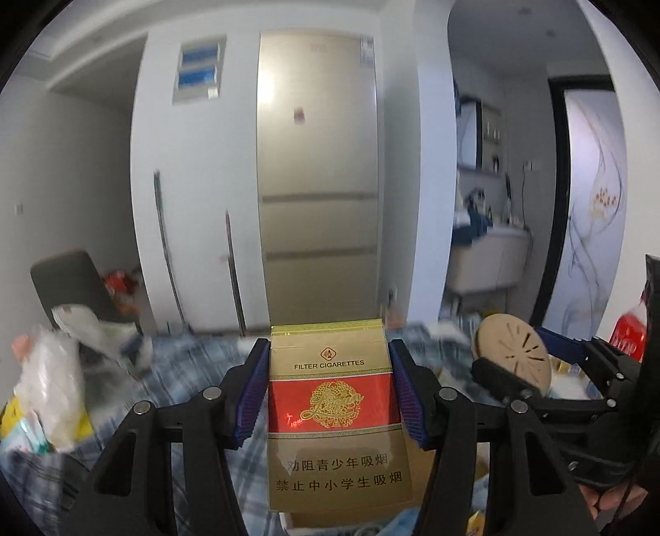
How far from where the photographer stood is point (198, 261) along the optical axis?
148.6 centimetres

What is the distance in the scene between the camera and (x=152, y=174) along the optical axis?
1.22 meters

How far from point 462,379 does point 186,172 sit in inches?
64.97

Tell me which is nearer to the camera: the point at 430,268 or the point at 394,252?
the point at 430,268

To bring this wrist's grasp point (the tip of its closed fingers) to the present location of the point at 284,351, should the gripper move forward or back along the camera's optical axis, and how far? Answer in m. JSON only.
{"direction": "back", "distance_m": 0.018}

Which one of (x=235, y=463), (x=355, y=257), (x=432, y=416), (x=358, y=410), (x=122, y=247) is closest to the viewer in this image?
(x=432, y=416)

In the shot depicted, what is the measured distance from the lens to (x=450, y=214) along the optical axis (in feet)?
4.12

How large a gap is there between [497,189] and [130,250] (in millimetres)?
4164

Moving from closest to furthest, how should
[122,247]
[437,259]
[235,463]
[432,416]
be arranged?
[432,416] → [235,463] → [437,259] → [122,247]

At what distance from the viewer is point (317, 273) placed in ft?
3.75

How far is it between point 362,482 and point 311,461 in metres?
0.02

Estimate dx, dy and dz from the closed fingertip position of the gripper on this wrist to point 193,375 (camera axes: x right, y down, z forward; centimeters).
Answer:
(-21.0, 11.4, 19.8)

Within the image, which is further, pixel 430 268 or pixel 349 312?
pixel 430 268

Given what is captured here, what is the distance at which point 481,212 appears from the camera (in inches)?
67.65

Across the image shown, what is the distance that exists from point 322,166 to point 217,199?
76.5 centimetres

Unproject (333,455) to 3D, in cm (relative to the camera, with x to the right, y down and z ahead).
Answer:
(0.2, 7.0, 8.2)

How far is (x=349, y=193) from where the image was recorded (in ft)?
3.44

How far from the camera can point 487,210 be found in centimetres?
175.8

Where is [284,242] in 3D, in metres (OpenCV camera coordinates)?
(-0.196, -0.153, 1.068)

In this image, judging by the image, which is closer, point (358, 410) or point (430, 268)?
point (358, 410)

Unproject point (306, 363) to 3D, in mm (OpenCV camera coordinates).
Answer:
(-10, 38, 108)

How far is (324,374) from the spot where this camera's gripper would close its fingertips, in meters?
0.03

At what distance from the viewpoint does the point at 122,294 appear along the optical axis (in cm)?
204.5

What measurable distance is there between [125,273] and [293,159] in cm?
256.2

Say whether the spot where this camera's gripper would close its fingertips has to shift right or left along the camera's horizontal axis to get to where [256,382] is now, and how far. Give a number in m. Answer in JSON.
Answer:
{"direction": "left", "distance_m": 0.028}

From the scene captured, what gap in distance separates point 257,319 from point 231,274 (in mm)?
400

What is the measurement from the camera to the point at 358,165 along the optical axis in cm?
101.3
